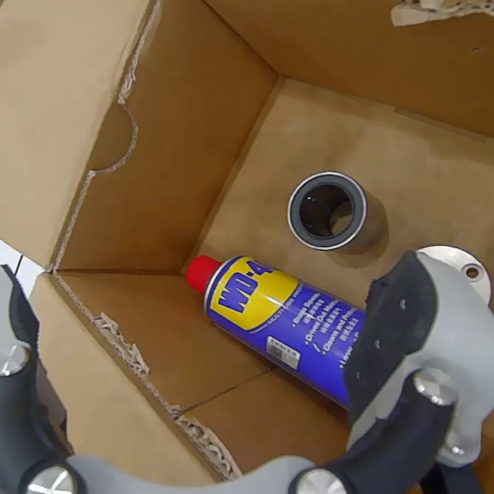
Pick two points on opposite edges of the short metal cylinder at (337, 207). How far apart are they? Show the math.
Actual size ≈ 5.0 cm
Endpoints: (334, 251), (340, 173)
Size in the image = √((340 − 334)² + (251 − 173)²) = 78 px
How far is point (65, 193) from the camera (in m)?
0.258
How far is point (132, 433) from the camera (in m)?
0.201
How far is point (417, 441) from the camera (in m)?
0.061
